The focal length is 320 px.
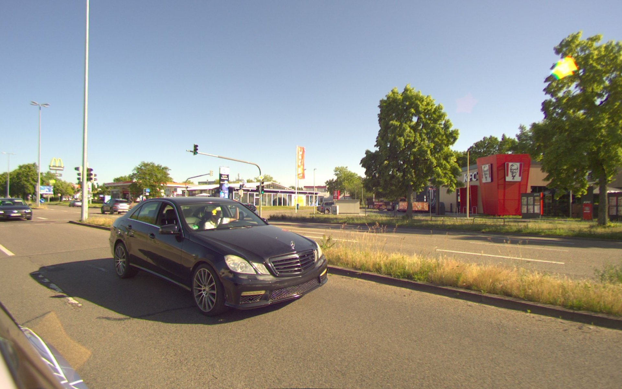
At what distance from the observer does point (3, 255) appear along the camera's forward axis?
851 centimetres

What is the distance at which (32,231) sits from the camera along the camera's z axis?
14661 mm

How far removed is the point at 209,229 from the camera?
17.4 ft

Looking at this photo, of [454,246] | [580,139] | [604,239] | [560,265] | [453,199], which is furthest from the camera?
[453,199]

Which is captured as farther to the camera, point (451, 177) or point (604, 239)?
point (451, 177)

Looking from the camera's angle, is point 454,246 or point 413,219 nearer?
point 454,246

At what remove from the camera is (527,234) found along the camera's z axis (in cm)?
1697

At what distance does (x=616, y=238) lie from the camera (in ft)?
48.9

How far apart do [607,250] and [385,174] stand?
1585 cm

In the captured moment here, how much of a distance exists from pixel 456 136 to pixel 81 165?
85.0 feet

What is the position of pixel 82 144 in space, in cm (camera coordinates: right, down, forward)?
(-1279, -270, 1850)

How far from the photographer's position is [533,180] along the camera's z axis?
32.1 m

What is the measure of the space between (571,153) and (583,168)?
241 inches

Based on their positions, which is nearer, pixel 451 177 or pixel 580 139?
pixel 580 139

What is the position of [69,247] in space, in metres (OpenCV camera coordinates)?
(-6.99, 1.56, 9.56)

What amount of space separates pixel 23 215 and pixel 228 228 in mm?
24316

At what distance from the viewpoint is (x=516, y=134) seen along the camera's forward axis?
61.2m

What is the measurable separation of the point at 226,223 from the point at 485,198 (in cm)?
3442

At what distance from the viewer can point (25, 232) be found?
1410 cm

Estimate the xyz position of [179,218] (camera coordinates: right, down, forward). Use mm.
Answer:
(-2661, 524, 6781)

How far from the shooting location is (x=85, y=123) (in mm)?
18750

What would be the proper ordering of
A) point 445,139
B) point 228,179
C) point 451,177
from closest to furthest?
1. point 451,177
2. point 445,139
3. point 228,179

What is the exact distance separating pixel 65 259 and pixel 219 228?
16.7 ft
